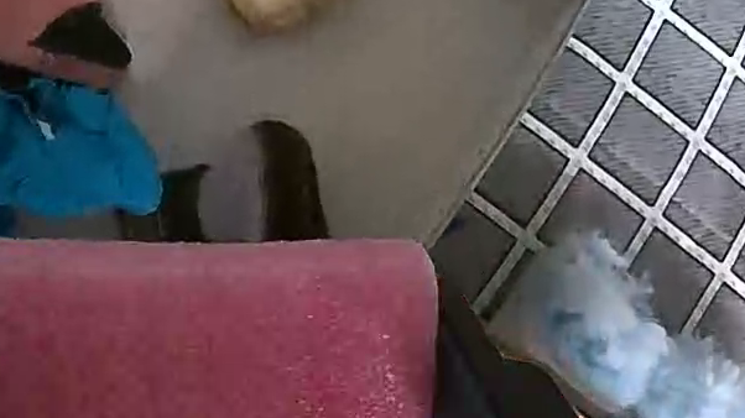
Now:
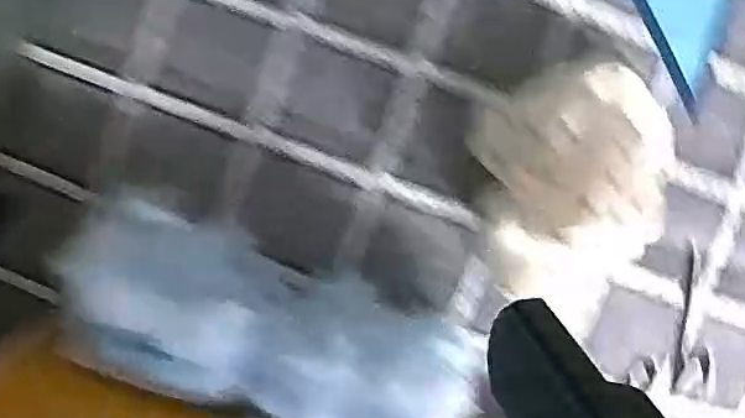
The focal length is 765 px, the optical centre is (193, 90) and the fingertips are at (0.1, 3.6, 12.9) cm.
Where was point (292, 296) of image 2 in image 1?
[676, 340]
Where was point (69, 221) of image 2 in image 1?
[503, 251]
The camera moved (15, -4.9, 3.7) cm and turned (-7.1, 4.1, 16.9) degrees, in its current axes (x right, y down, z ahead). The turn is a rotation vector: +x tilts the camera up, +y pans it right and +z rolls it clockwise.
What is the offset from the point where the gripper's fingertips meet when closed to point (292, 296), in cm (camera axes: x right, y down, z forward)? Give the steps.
Match in image 1: (676, 340)
Lens distortion: too large to triangulate
Depth by eye ≈ 21.1 cm
Right of the camera = (x − centre x) × depth ÷ focal length = (292 − 193) × 21.1 ÷ 765 = 2.7 cm
Down from the camera = (y − centre y) × depth ÷ focal length = (296 − 90) × 21.1 ÷ 765 = 5.7 cm
From the fingertips = (right, down, depth) − fingertips = (2.7, 5.7, 21.1) − (0.1, 3.6, 12.9) = (2.6, 2.1, 8.2) cm
If I closed now, would that point be between the fingertips? no
